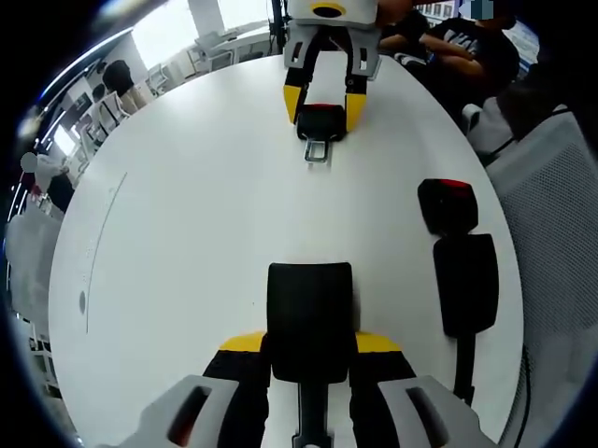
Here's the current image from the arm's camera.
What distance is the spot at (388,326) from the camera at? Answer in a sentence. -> The z-distance from the camera to the spot at (388,326) is 0.123m.
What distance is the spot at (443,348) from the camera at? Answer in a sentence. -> The z-distance from the camera to the spot at (443,348) is 0.109m.
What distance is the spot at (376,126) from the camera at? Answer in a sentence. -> The z-distance from the camera to the spot at (376,126) is 0.201m.
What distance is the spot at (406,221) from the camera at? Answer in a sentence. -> The z-distance from the camera to the spot at (406,221) is 0.152m.
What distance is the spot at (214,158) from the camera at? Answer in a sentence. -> The z-distance from the camera to the spot at (214,158) is 0.204m.
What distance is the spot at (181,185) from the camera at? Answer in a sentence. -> The z-distance from the camera to the spot at (181,185) is 0.194m.
